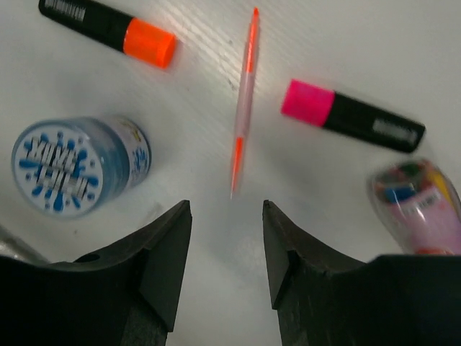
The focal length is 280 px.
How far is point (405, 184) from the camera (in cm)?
18.5
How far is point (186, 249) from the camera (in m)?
0.139
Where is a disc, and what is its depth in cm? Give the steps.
Pixel: (75, 166)
Edge pixels: (77, 118), (85, 214)
Span in the image = √((85 - 77)² + (214 - 118)²) = 96 px
Real span ≈ 6.1 cm
Distance = focal length · real span / span in the image = 280 · 6.1 / 96 = 17.8 cm
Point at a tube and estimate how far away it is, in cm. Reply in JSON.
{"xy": [421, 205], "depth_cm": 18.1}
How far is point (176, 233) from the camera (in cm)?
11.4
